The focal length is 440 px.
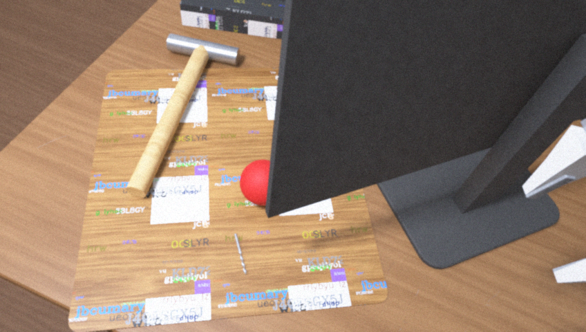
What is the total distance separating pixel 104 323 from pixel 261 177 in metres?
0.23

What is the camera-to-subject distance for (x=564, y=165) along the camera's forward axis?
24.9 centimetres

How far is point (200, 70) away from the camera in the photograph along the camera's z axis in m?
0.66

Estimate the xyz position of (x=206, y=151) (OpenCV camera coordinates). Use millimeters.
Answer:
(-118, -19, 595)

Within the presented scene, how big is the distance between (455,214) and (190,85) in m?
0.41

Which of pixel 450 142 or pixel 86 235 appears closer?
pixel 450 142

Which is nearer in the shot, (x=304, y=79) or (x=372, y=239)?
(x=304, y=79)

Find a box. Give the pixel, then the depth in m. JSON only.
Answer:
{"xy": [235, 16], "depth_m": 0.712}

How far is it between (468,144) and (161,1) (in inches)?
22.90

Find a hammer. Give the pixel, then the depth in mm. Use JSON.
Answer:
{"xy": [177, 104], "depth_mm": 604}

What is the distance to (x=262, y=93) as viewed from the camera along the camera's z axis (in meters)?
0.67

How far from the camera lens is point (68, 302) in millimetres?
470

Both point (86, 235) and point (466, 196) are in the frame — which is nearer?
point (86, 235)

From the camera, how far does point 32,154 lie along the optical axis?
56.8cm

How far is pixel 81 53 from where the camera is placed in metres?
1.53

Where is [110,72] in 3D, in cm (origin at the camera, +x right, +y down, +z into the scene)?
(-27.5, -14.1, 65.9)

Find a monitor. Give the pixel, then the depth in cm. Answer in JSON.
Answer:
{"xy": [426, 111], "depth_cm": 36.7}

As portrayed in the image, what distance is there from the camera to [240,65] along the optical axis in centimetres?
69.7

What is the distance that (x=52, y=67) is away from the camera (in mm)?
1478

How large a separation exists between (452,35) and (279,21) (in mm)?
460
